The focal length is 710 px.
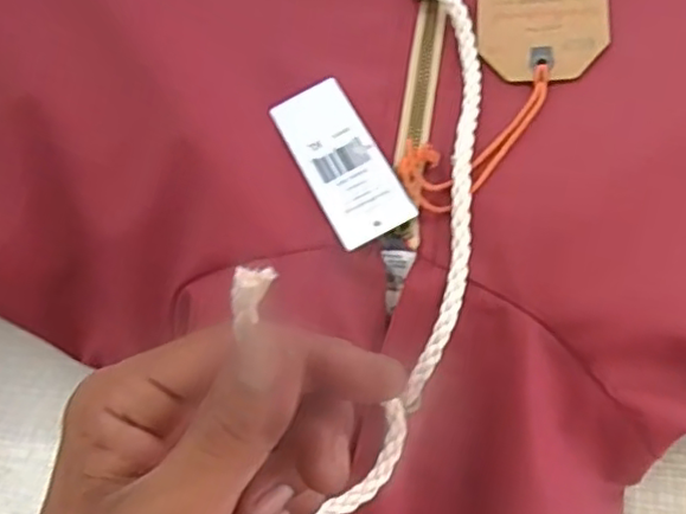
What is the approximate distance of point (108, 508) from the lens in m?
0.183

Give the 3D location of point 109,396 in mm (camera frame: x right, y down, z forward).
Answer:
(-64, 38, 199)

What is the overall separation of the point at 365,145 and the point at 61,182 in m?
0.126

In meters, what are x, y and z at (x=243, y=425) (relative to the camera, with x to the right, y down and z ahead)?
(-0.024, 0.042, 0.178)

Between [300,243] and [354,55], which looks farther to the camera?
[354,55]

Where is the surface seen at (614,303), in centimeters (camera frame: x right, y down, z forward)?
(10.8, 1.9, 27.3)

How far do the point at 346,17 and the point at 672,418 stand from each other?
0.231 meters

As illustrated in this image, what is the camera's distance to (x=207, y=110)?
30.6 centimetres

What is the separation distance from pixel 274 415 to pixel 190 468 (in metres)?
0.024

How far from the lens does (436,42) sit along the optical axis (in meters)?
0.328

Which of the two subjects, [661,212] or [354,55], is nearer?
[661,212]

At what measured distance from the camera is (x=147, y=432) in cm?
19.8

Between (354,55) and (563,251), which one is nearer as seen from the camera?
(563,251)

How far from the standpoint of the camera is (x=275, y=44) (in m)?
0.329

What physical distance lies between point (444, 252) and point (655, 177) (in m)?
0.090

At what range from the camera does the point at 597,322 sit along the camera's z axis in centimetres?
27.4

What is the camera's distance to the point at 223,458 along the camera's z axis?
17.7 centimetres

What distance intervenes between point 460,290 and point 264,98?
12.4cm

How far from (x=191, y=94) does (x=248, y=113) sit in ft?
0.081

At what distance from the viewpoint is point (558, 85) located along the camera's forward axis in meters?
0.303

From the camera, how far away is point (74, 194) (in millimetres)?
299
